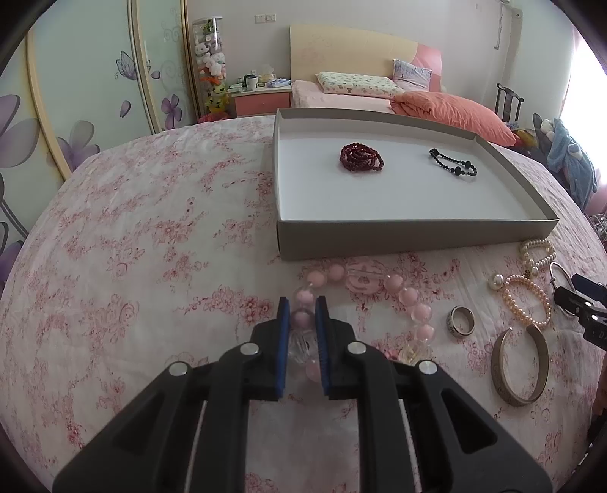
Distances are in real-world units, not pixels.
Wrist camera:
Calculate the distance from the spot at pixel (343,311) to the spot at pixel (309,121).
23.8 cm

Checking: how far is the spot at pixel (195,220) from my camera right now?
17.5 cm

the spot at pixel (343,311) further from lens than the spot at pixel (422,140)
Yes or no?
no

How far away from the viewer does the spot at pixel (309,121) sit?
26.4 cm

If I'm looking through this camera, how far away is the spot at pixel (175,154)?
25.5 cm

Estimate the distance that separates the spot at pixel (249,343) and the spot at pixel (175,154).
27.7 cm

